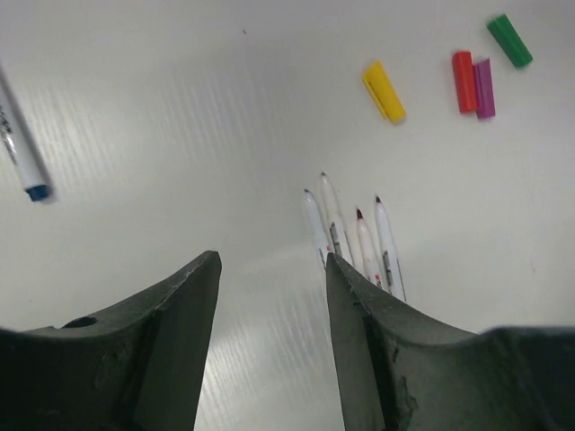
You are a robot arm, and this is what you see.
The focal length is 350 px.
Q1. Length of the yellow cap @ (375, 80), in cm? Leave out the unit.
A1. 4.1

Q2. How wide should I open the fingers to get around the yellow cap @ (375, 80), in cm? Leave out the unit.
A2. 1.4

Q3. Give me the direct distance from the blue pen cap @ (39, 193) to the magenta cap @ (482, 69). Report lengths in cm. Leave out the unit.
A3. 29.9

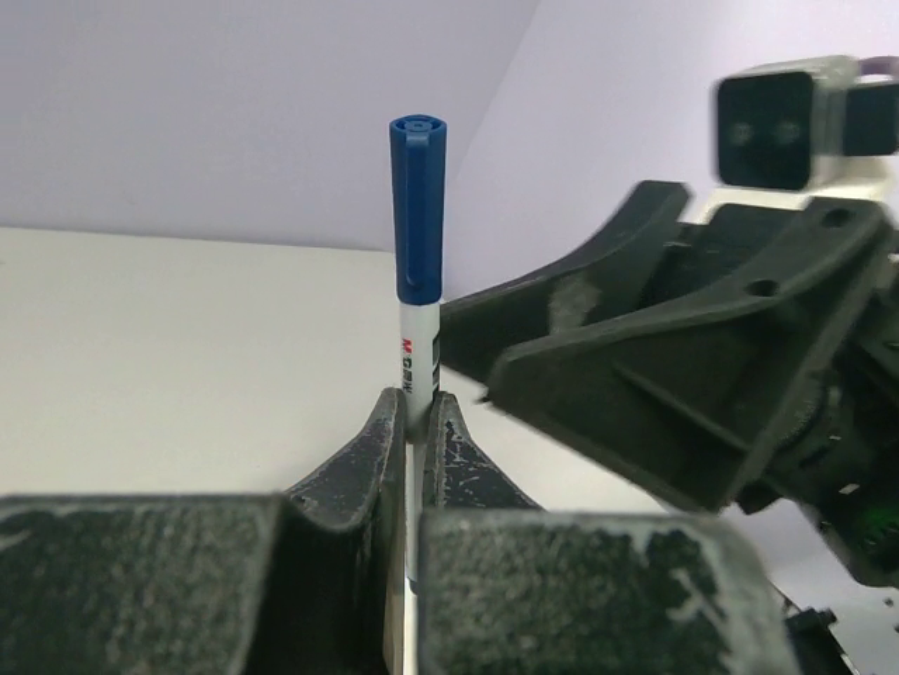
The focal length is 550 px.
Q4. Length of the blue pen cap @ (416, 134), in cm? Leave out the unit.
A4. 4.1

Q5. How wide should I open the fingers to get around the blue pen cap @ (416, 134), in cm? Leave out the unit.
A5. 1.1

